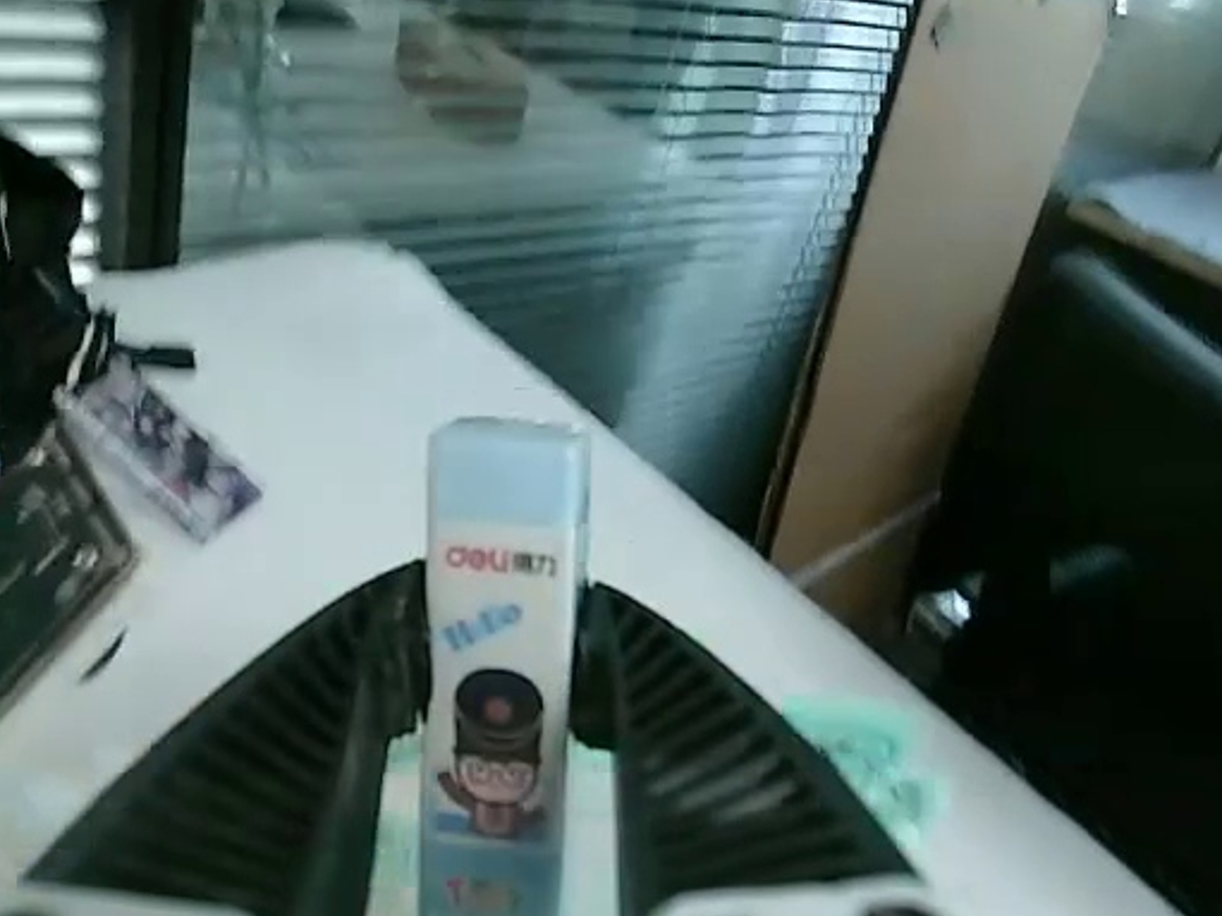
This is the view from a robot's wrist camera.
- Can you estimate how long the small card is?
- 94 mm.
- For the small card and the tan panel, whose distance to the camera is larger?
- The tan panel.
- How far back from the lens is the eraser?
- 125 mm.
